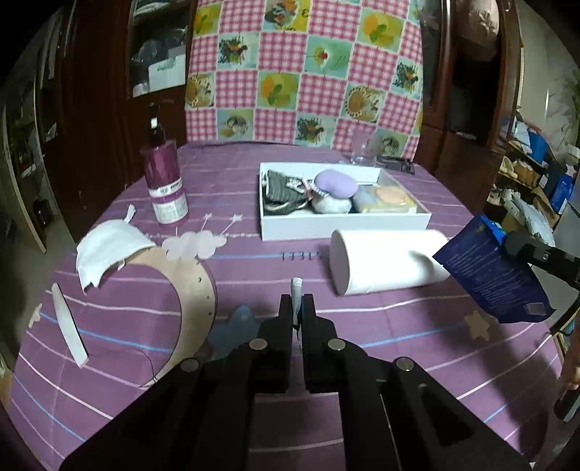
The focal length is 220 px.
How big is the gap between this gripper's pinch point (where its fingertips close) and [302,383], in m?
0.09

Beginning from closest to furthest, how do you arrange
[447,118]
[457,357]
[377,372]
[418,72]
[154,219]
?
[377,372] → [457,357] → [154,219] → [418,72] → [447,118]

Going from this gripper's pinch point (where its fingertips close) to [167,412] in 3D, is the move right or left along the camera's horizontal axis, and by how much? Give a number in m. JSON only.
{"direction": "left", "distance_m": 0.037}

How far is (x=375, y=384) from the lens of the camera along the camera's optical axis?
0.06 metres

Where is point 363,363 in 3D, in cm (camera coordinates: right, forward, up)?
(2.5, 6.9, -4.3)

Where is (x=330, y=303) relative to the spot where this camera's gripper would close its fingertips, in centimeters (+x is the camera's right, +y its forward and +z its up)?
(3.7, 9.7, -2.9)

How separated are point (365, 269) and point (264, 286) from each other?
0.11 m

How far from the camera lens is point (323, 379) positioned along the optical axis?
2.62 inches

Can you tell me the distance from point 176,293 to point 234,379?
0.20m

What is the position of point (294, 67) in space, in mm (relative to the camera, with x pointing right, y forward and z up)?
(-3, 465, 476)

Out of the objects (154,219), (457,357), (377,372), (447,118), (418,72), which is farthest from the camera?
(447,118)

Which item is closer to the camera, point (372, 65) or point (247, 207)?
point (247, 207)

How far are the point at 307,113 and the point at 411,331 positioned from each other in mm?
610

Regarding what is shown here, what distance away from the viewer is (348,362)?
0.07 meters

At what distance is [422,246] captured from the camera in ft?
0.71

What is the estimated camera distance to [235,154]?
57.4cm

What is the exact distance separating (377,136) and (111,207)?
66.2cm

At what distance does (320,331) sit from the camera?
90mm

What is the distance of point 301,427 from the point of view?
129mm

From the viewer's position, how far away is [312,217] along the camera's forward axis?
0.924 ft

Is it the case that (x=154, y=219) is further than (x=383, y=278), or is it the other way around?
(x=154, y=219)

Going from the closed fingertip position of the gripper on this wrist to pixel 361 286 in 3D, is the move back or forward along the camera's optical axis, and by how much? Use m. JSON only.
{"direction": "forward", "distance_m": 0.075}

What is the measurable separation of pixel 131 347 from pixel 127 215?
284 mm

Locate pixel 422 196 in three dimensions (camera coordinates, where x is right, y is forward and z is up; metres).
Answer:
(0.298, 0.454, 0.108)

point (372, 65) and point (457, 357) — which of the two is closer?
point (457, 357)

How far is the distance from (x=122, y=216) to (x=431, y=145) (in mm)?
919

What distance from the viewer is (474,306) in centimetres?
21.9
